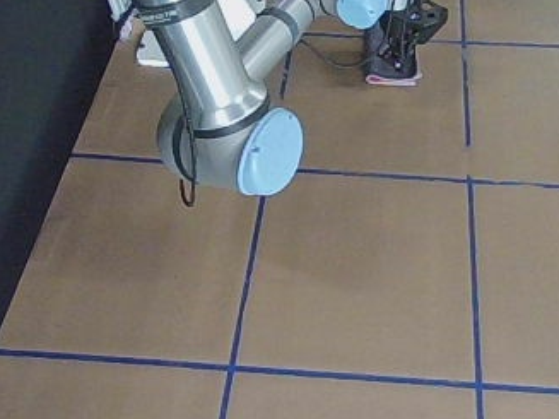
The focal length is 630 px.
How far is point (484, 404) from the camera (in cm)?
98.9
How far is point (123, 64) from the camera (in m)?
1.42
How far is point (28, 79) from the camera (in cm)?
126.1
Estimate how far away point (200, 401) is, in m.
0.99
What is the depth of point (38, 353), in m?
1.03
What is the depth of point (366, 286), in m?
1.10
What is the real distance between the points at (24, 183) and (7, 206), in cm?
7.4
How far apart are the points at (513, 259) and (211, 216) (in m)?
0.56
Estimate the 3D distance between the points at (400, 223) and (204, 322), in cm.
39.5
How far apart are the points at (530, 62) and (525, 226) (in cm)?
44.2
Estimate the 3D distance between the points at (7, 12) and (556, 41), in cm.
114.7
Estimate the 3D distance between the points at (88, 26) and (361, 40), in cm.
65.9
